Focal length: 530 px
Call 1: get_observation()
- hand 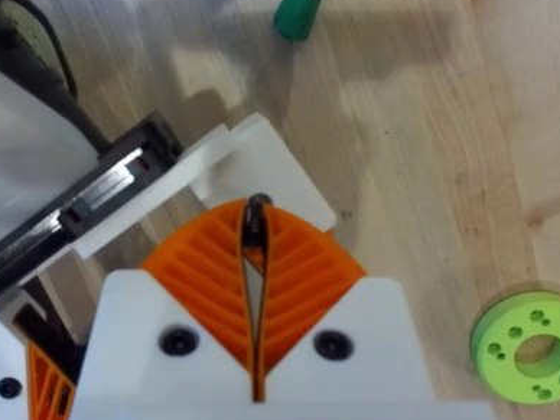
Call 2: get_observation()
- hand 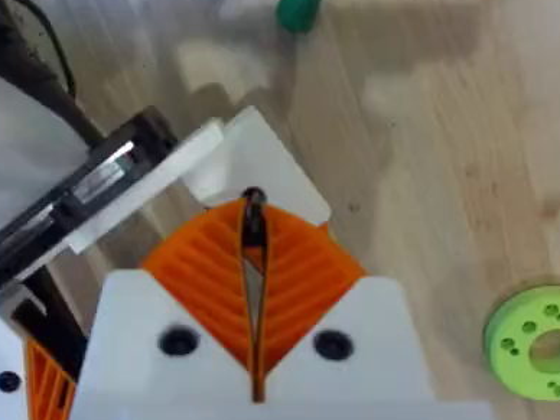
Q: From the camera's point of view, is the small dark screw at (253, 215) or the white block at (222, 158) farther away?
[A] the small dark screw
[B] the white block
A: [B] the white block
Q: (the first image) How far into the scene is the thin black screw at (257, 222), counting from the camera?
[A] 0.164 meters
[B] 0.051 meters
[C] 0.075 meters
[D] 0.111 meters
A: [A] 0.164 meters
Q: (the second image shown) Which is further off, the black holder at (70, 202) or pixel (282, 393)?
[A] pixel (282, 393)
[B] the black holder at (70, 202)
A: [B] the black holder at (70, 202)
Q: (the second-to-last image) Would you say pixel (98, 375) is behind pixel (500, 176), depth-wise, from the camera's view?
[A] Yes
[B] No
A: [B] No
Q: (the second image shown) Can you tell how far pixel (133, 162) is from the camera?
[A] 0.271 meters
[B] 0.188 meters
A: [B] 0.188 meters
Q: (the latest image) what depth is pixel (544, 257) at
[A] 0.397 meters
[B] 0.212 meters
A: [A] 0.397 meters
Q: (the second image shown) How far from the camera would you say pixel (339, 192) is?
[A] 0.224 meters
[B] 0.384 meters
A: [B] 0.384 meters
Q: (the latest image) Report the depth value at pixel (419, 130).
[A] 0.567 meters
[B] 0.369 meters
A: [B] 0.369 meters
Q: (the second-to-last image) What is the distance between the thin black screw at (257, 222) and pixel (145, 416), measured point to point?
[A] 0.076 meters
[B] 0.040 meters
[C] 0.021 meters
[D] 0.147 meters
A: [A] 0.076 meters
